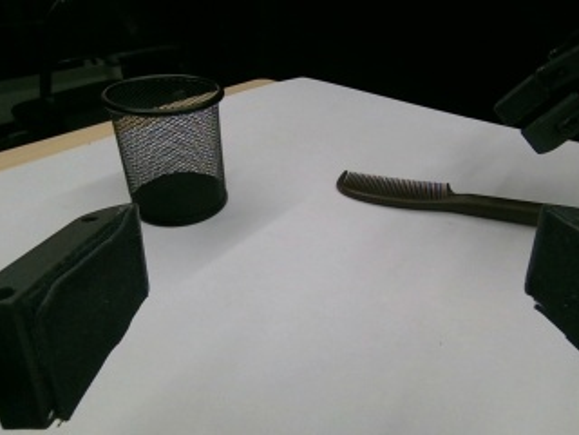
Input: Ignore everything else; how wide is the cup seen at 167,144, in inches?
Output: 2.9
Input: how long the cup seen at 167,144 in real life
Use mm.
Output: 127
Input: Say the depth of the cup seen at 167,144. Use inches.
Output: 11.1
